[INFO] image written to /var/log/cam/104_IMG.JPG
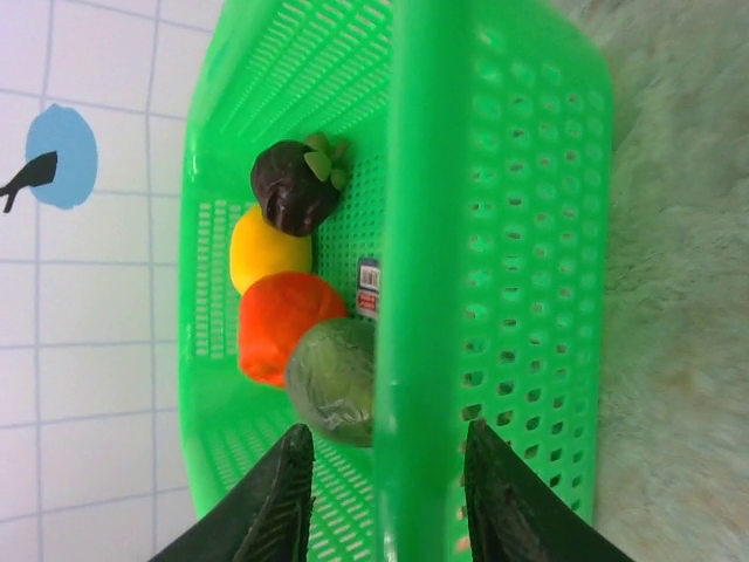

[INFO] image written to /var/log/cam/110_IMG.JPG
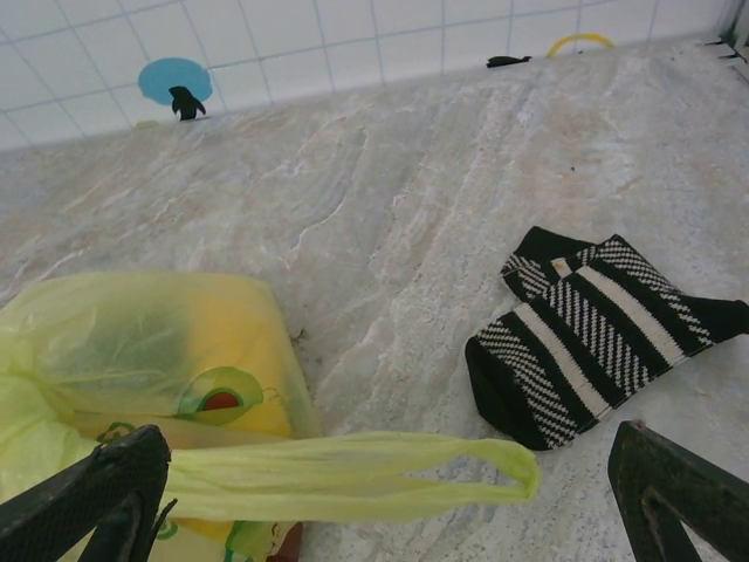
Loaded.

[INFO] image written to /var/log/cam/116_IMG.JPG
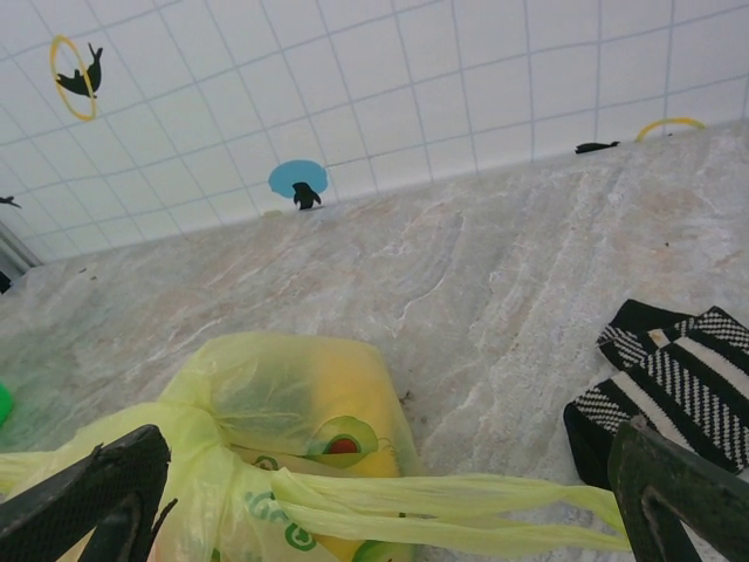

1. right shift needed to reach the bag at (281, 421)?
nope
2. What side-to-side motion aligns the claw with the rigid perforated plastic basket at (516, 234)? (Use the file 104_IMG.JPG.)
right 3.1 centimetres
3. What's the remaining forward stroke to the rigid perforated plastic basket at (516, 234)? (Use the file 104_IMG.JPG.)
3.4 centimetres
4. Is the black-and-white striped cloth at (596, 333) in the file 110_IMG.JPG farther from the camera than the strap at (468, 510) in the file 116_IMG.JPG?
yep
